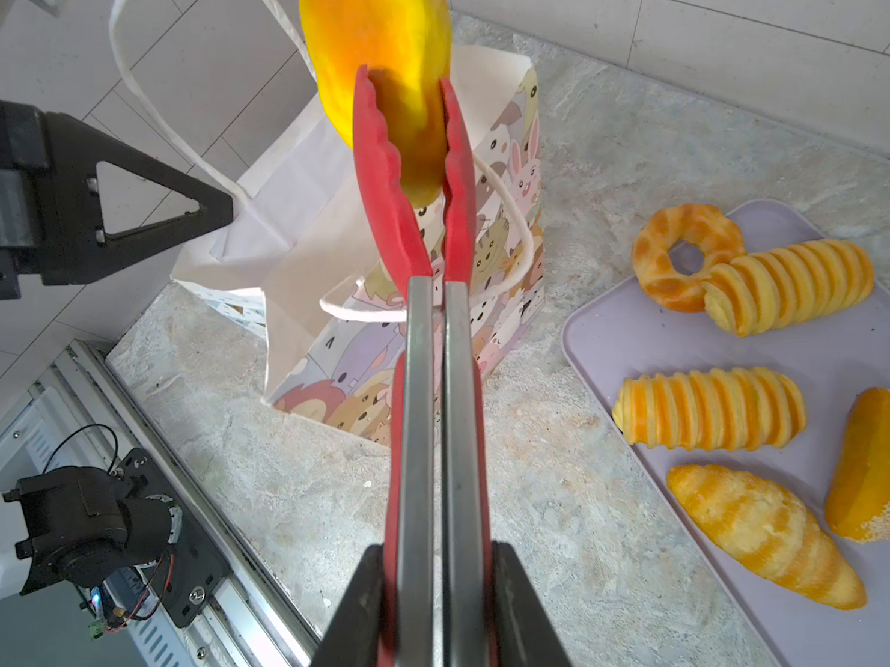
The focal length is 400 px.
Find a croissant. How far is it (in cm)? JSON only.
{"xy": [738, 408], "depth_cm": 33.6}
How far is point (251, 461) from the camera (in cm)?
47.1
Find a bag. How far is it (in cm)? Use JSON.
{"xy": [317, 380], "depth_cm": 20.5}
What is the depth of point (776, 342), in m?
0.383
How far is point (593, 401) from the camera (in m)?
0.406
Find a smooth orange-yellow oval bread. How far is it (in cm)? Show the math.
Position in the image: (746, 511)
Endpoints: (745, 567), (797, 498)
Size in pixels = √((797 − 745)² + (567 − 498)²) = 86 px
Physical size ≈ 6.4 cm
Depth = focal length × physical size ÷ size in pixels = 400 × 6.4 ÷ 86 = 29.8 cm
